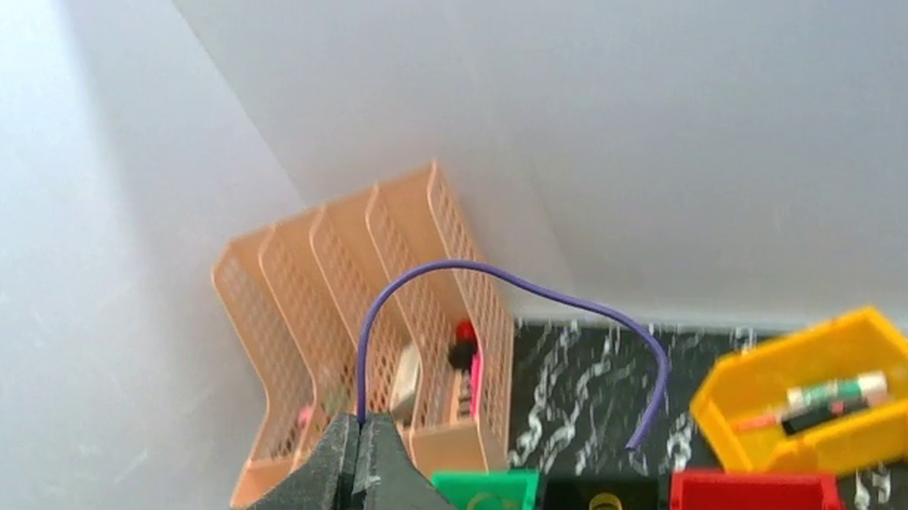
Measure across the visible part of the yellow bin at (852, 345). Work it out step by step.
True size ~ 13.3 cm
Opposite edges: (803, 330), (851, 470)
Size in the image = sqrt((851 - 803)**2 + (470 - 330)**2) = 148 px
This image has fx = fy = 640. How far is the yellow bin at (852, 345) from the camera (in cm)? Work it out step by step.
Depth = focal length * true size / size in the image = 640 * 13.3 / 148 = 57.5 cm
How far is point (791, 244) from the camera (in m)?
0.659
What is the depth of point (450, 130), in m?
0.791
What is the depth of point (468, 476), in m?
0.660
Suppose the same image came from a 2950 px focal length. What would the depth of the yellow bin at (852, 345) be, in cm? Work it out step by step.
Depth = focal length * true size / size in the image = 2950 * 13.3 / 148 = 265.1 cm
